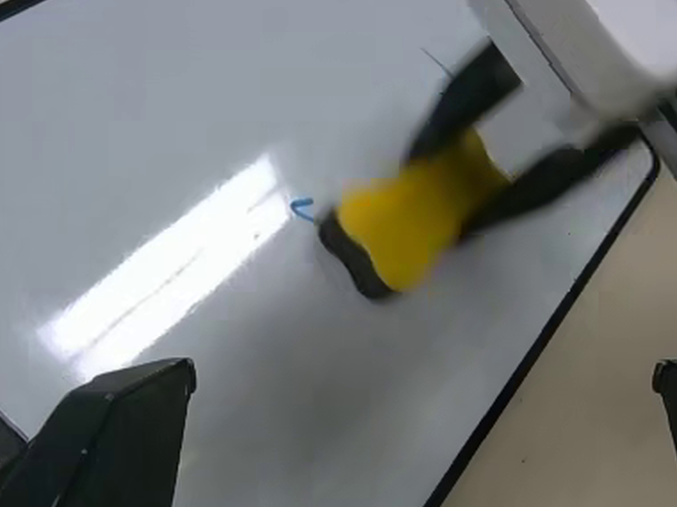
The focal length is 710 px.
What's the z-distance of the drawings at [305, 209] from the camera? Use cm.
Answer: ~21.6 cm
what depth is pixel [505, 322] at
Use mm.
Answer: ~233 mm
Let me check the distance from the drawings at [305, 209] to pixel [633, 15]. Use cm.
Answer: ~12.1 cm
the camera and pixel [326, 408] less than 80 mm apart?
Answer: nope
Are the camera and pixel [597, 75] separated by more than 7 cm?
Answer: yep
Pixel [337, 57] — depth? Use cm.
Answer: ~24.7 cm
